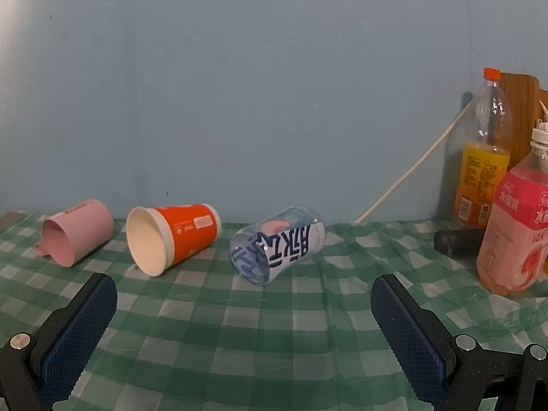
length of the orange paper cup at column 187, row 230 - 12 centimeters.
the orange paper cup at column 187, row 230 breadth - 7 centimeters.
the orange paper cup at column 187, row 230 camera distance - 37 centimeters.
the pink cup at column 72, row 233 range from camera - 35 centimeters.
